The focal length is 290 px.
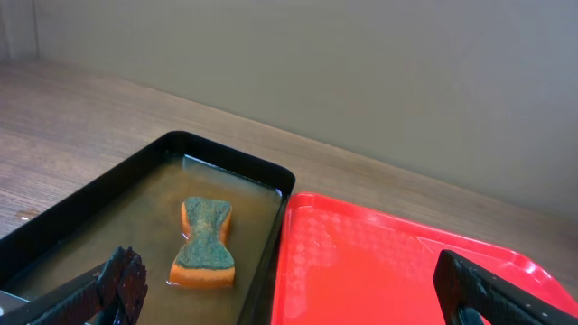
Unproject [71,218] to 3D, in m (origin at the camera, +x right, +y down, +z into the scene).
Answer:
(-0.197, 0.049, 0.263)

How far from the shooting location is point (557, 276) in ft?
1.51

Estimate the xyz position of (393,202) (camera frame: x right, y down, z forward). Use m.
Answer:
(0.178, 0.067, 0.502)

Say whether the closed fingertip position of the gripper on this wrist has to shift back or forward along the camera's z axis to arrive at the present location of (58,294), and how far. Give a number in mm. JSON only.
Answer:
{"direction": "back", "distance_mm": 29}

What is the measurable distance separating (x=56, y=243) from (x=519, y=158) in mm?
791

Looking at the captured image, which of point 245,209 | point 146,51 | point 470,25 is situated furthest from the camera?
point 146,51

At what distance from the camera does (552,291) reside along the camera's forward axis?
15.89 inches

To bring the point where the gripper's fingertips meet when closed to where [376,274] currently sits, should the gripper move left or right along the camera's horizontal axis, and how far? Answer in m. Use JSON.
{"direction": "right", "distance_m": 0.102}

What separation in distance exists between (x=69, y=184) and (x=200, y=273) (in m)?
0.19

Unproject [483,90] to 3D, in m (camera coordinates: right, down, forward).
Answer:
(0.372, -0.140, 0.558)

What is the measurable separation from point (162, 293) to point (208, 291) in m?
0.04

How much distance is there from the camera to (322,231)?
1.247 feet

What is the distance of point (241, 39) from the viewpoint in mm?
547

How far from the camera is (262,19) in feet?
1.73

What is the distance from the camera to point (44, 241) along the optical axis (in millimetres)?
241

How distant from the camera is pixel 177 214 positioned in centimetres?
32.6

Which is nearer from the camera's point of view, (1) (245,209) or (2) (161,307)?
(2) (161,307)

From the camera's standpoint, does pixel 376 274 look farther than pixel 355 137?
No

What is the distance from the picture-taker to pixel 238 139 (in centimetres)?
52.7

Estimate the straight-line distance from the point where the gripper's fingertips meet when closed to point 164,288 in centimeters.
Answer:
20.2

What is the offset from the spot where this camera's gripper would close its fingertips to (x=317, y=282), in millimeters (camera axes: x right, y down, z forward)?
(30, 91, 213)

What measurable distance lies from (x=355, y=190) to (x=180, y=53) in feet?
1.39

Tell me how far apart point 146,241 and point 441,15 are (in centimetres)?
56.6

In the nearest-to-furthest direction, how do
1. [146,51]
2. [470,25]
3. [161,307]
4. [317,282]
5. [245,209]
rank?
[161,307] < [317,282] < [245,209] < [470,25] < [146,51]

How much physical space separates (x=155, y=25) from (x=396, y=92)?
47.8cm

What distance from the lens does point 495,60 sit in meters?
0.53

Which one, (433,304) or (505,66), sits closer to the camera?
(433,304)
